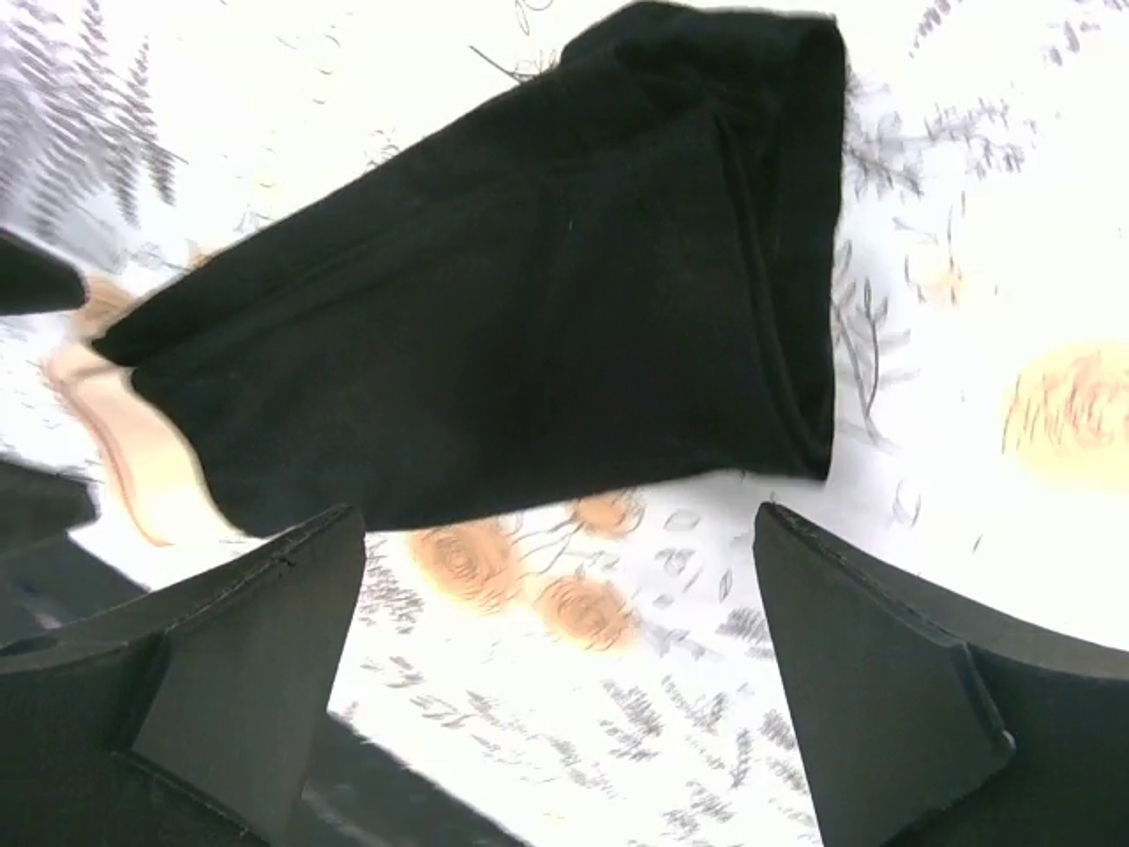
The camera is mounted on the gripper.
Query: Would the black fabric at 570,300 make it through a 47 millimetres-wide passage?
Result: No.
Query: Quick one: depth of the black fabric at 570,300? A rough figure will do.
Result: Depth: 0.15 metres.
